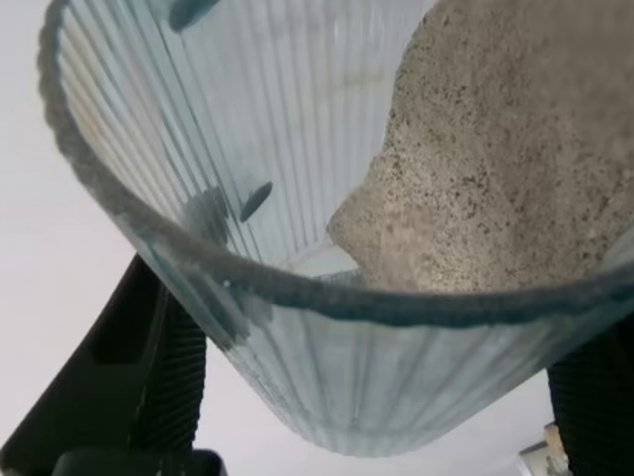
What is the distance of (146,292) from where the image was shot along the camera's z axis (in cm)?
8.9

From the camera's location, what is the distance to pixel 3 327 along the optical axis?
36.0 centimetres

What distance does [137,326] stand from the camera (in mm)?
85

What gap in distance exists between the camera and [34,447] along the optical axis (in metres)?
0.066

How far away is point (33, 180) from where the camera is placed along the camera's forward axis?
0.976 feet

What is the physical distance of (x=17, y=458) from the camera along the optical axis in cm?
6.5

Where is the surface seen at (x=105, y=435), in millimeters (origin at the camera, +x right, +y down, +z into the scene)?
(-29, 27, 67)

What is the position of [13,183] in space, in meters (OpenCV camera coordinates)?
(-0.181, -0.033, 0.297)

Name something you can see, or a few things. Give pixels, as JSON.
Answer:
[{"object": "cup", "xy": [350, 375]}, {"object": "grey-white powder", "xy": [536, 160]}]

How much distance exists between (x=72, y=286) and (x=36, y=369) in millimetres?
93

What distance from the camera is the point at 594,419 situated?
0.083m

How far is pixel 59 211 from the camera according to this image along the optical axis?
313mm
